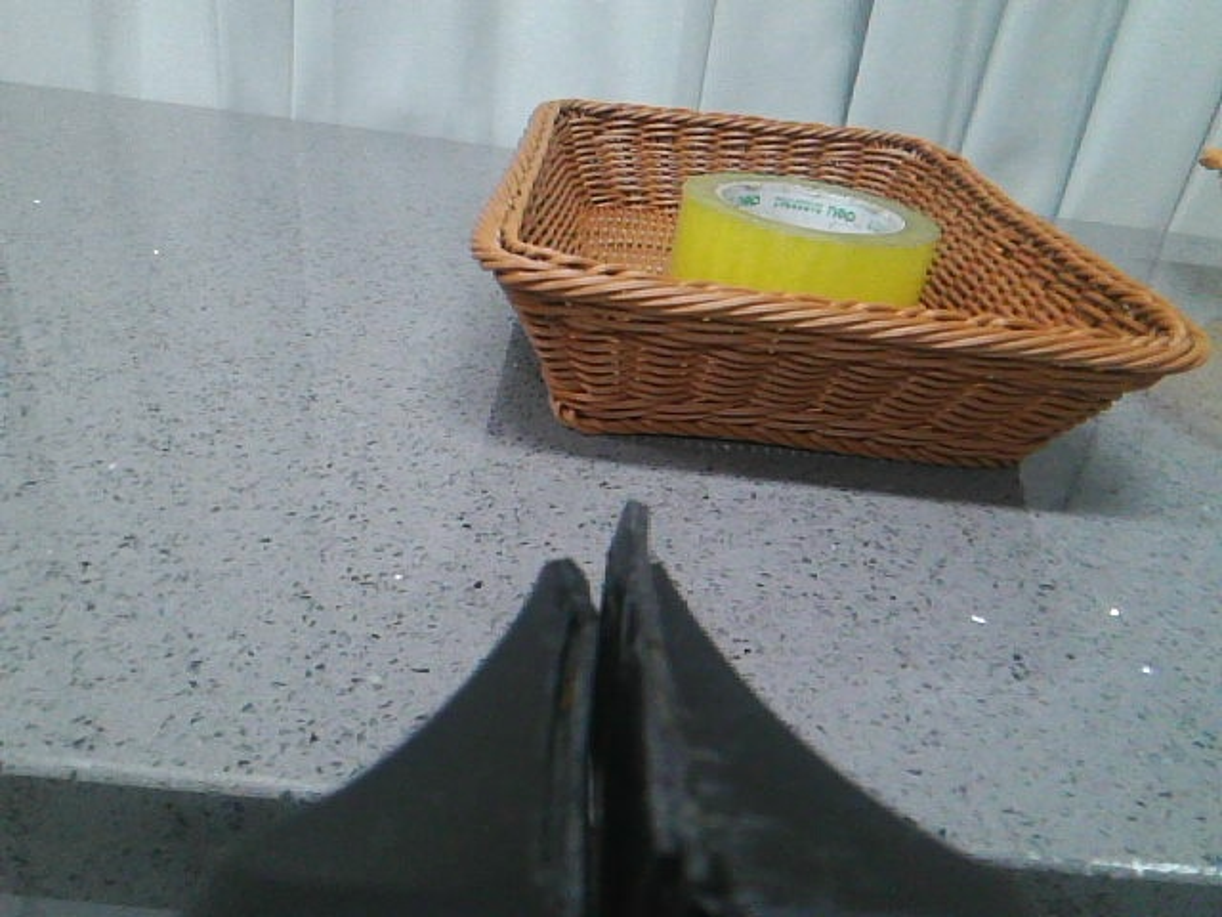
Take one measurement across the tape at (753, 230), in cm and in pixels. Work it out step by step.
Real size ≈ 10.5 cm
Edge pixels: (678, 220), (933, 255)
Size in the image = √((933 - 678)² + (255 - 220)²) = 257 px
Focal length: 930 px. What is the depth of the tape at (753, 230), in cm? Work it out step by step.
Depth = focal length × real size / size in the image = 930 × 10.5 / 257 = 38.0 cm
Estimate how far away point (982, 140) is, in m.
0.748
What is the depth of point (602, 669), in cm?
10.9
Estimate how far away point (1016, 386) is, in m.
0.303
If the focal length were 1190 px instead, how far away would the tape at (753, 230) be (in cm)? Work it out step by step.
Depth = focal length × real size / size in the image = 1190 × 10.5 / 257 = 48.6 cm
